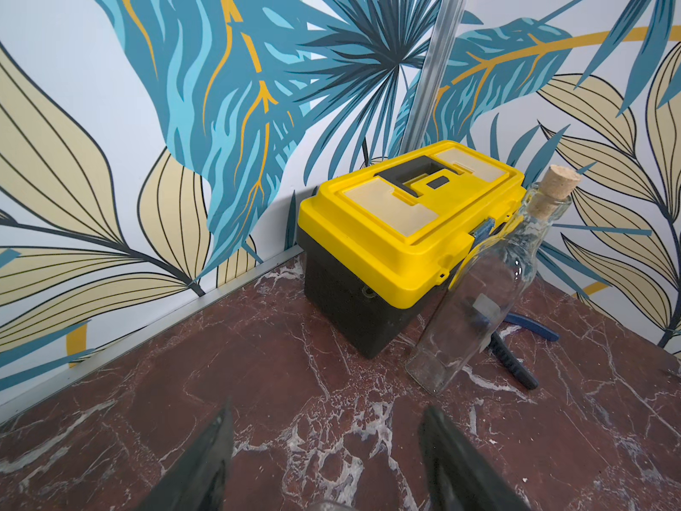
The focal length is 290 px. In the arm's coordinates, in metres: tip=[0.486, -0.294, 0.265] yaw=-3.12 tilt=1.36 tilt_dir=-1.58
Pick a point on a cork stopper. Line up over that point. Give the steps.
Cork stopper: at (560, 180)
Going straight down, the gripper lands: below the picture
Error right in the picture ~ 0.168 m
Error up in the picture ~ 0.152 m
Picture right, in the arm's axes = (cos(yaw), sin(yaw)) = (cos(-3.12), sin(-3.12)) = (-1.000, -0.022)
Picture up, in the arm's axes = (-sin(yaw), cos(yaw)) = (0.022, -1.000)
Move = error right * picture right + error up * picture up = 0.168 * (-1.000, -0.022) + 0.152 * (0.022, -1.000) = (-0.165, -0.156) m
Target = tip + move = (0.486, -0.294) + (-0.165, -0.156) = (0.321, -0.450) m
Distance to move = sqrt((-0.165)**2 + (-0.156)**2) = 0.227 m
Lined up already (within 0.02 m)? 0.227 >= 0.02, so no
